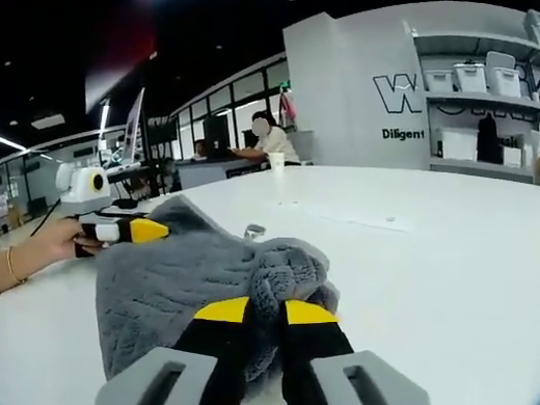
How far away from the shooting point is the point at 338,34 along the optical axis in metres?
2.068

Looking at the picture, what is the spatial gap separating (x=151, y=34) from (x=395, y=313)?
75.6 centimetres

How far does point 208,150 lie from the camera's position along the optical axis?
9.341ft

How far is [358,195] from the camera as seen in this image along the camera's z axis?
1.549 ft

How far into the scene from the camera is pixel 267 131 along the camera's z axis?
2272 mm

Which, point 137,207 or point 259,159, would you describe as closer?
point 137,207

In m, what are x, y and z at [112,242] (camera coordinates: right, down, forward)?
(-0.199, 0.052, 0.224)

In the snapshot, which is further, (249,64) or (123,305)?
(249,64)

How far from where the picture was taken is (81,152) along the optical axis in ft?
13.050

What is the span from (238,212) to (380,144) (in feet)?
7.854

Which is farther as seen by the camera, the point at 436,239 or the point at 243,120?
the point at 243,120

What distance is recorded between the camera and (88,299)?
0.165 metres

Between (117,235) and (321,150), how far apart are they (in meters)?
2.638

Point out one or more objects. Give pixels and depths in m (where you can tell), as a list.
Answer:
- grey towel [173, 287]
- cup [276, 160]: 0.955 m
- white table [455, 272]

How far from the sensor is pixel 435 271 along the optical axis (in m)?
0.167

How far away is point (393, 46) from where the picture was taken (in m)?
1.755

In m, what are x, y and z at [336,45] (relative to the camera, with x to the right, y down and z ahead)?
(0.852, -1.924, 2.100)

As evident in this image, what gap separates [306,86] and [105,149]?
516.5 centimetres
